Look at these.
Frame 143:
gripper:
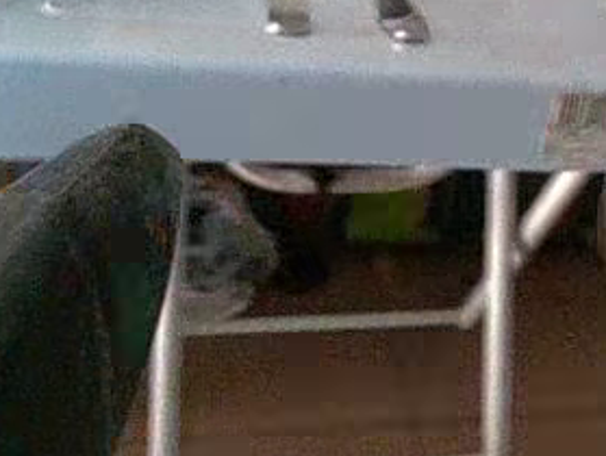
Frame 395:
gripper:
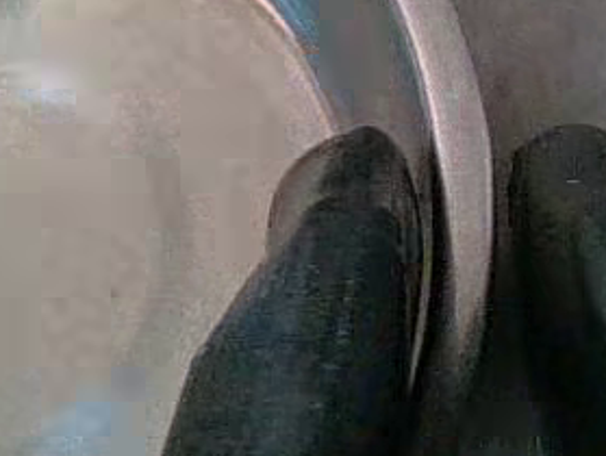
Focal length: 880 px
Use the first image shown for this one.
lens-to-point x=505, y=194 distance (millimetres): 792
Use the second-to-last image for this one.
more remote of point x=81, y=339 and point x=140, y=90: point x=140, y=90
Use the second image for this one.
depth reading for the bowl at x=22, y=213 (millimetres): 135
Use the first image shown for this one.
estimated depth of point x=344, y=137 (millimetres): 322
